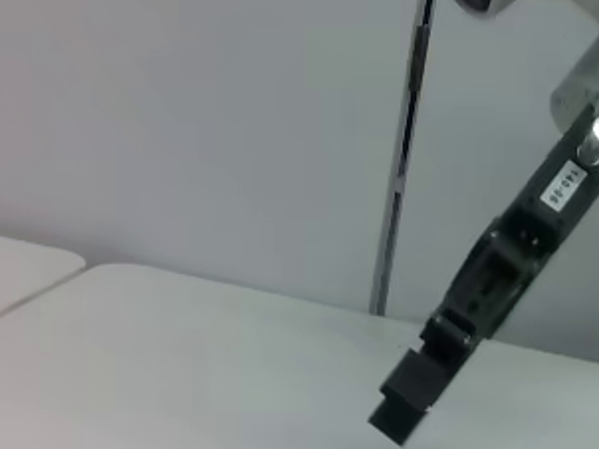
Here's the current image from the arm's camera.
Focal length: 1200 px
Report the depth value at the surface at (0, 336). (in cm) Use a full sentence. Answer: The surface at (0, 336) is at a depth of 70.6 cm.
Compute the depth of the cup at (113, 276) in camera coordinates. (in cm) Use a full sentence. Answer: I can't tell, because I don't see any cup.
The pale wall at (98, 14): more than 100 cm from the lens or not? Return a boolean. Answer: false
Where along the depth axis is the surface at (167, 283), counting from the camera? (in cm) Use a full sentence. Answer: The range from the camera to the surface at (167, 283) is 83.4 cm.
